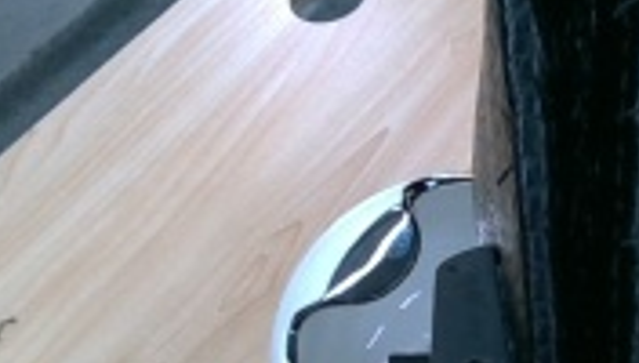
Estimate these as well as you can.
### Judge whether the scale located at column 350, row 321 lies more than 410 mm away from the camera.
no

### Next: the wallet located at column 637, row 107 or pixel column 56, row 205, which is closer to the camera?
wallet located at column 637, row 107

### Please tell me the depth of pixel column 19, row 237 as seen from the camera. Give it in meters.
0.467

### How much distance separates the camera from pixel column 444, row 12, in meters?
0.479

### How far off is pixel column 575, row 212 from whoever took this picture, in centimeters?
8.2

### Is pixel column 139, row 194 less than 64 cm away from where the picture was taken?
yes

